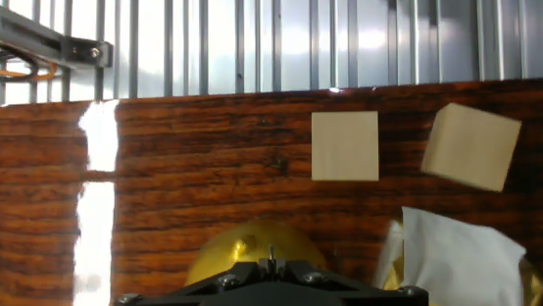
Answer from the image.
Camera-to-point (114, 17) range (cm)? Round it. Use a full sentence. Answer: The distance from the camera to point (114, 17) is 51 centimetres.
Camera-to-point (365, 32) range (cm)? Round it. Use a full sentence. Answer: The distance from the camera to point (365, 32) is 45 centimetres.
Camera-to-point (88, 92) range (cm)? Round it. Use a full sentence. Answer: The distance from the camera to point (88, 92) is 51 centimetres.
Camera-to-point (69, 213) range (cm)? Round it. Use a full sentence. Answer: The distance from the camera to point (69, 213) is 50 centimetres.
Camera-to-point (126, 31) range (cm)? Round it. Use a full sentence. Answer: The distance from the camera to point (126, 31) is 51 centimetres.
